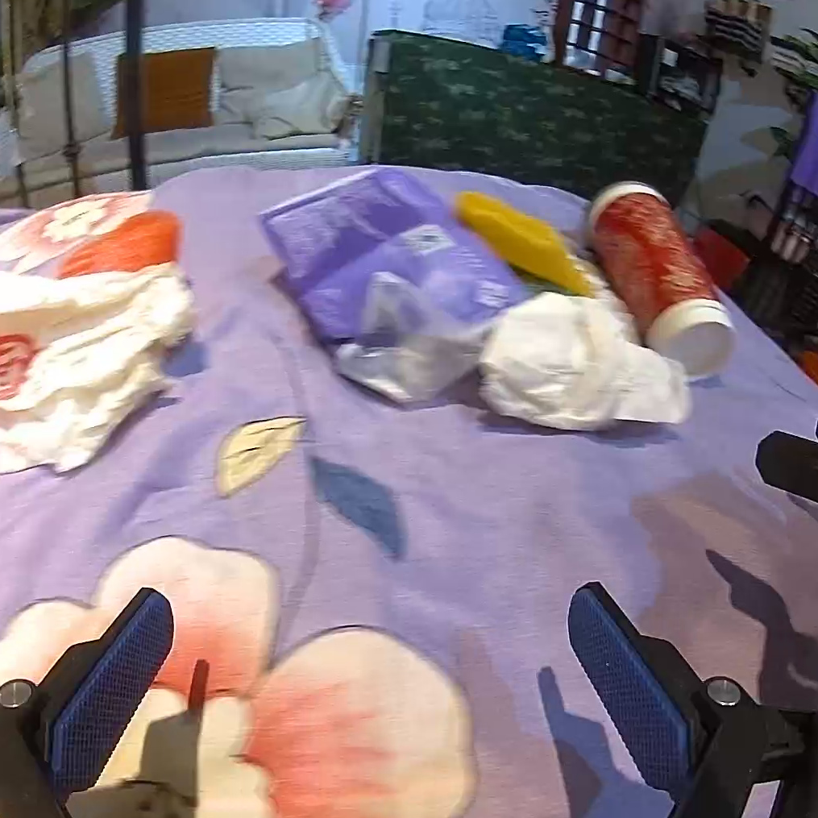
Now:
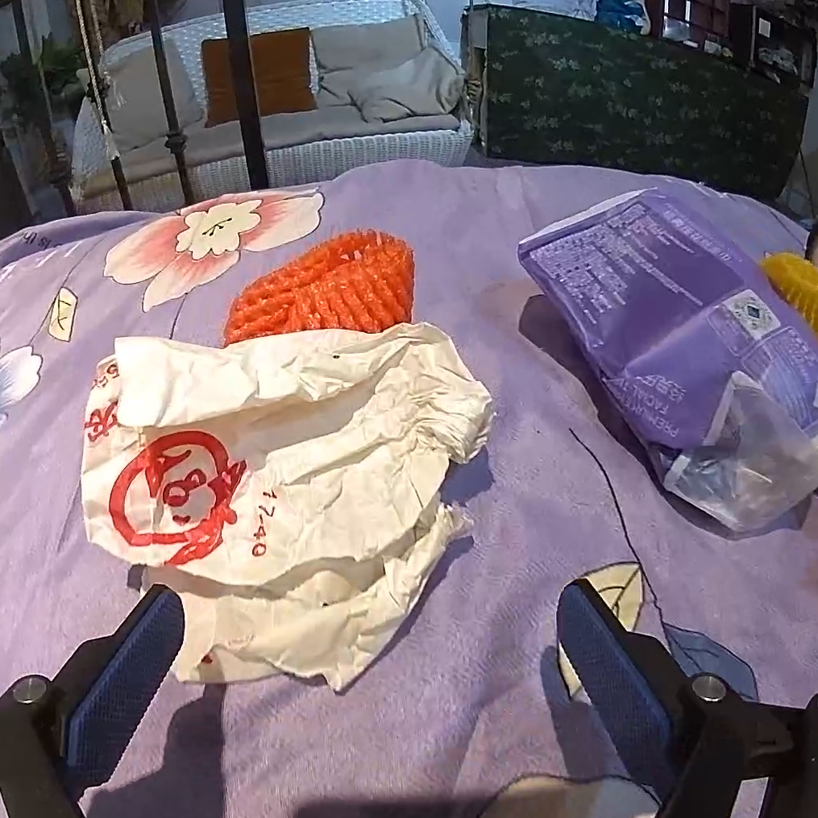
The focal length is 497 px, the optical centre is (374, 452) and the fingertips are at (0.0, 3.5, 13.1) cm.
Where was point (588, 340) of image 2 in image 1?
[294, 274]
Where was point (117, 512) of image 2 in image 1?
out of view
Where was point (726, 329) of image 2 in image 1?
[400, 252]
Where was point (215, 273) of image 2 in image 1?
[64, 250]
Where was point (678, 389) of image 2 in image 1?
[345, 295]
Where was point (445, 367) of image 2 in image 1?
[173, 288]
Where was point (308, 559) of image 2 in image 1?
[58, 392]
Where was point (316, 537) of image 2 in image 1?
[65, 380]
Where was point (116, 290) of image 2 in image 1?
out of view
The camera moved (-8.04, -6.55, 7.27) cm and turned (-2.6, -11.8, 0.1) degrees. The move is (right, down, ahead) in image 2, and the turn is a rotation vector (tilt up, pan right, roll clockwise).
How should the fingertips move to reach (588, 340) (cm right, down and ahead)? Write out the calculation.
In image 1: (294, 274)
Lens distortion: too large to triangulate
Depth by eye ≈ 19.0 cm
Right of the camera ≈ 9.0 cm
Down from the camera ≈ -4.7 cm
From the fingertips = (right, down, depth) − fingertips = (9.0, -4.7, 19.0) − (0.0, 3.5, 13.1) = (9.0, -8.2, 5.9) cm
If I closed now, would that point be between the fingertips? no
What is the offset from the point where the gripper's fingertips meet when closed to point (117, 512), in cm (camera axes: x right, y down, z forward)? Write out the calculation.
In image 1: out of view, so can't triangulate
Depth by eye ≈ 14.2 cm
Right of the camera ≈ -8.2 cm
Down from the camera ≈ 1.9 cm
From the fingertips = (right, down, depth) − fingertips = (-8.2, 1.9, 14.2) − (0.0, 3.5, 13.1) = (-8.2, -1.6, 1.1) cm
If I closed now, would that point be between the fingertips? no
